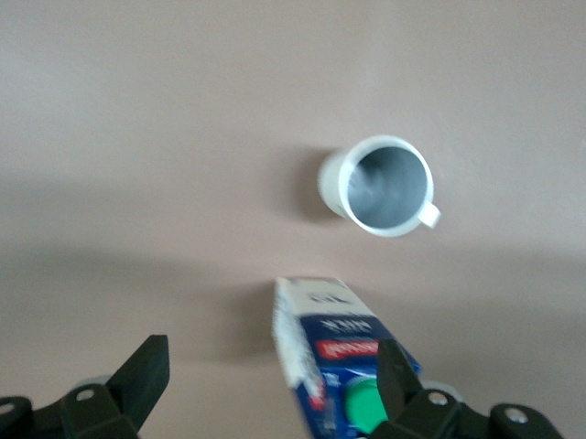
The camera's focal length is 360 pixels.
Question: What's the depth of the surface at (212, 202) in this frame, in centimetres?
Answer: 37.2 centimetres

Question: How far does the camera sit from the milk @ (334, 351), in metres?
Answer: 0.236 metres

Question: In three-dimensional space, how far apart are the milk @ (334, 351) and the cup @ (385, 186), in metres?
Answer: 0.211 metres

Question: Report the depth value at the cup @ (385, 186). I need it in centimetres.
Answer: 38.9 centimetres

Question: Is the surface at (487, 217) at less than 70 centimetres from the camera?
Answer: Yep

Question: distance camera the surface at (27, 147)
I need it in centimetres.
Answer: 33.8 centimetres

